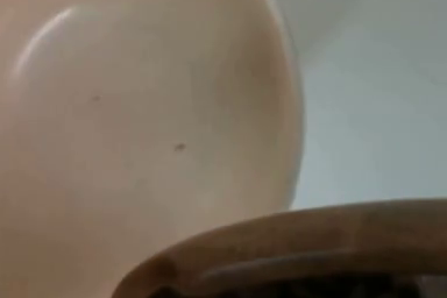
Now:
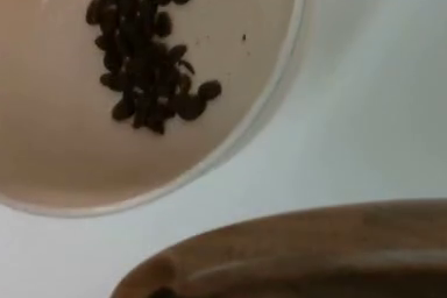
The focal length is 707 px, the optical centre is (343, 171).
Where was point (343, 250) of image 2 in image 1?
moved
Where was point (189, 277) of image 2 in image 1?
moved
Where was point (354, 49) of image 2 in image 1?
out of view
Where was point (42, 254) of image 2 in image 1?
out of view
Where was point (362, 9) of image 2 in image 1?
out of view
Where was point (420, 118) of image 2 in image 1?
out of view
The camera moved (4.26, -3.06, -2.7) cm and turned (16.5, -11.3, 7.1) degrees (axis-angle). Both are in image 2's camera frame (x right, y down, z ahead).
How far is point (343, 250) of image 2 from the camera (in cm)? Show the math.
Match in image 1: it moved, so can't triangulate
Depth: about 11.5 cm
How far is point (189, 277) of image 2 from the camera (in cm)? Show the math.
Match in image 1: it moved, so can't triangulate
Depth: about 12.3 cm
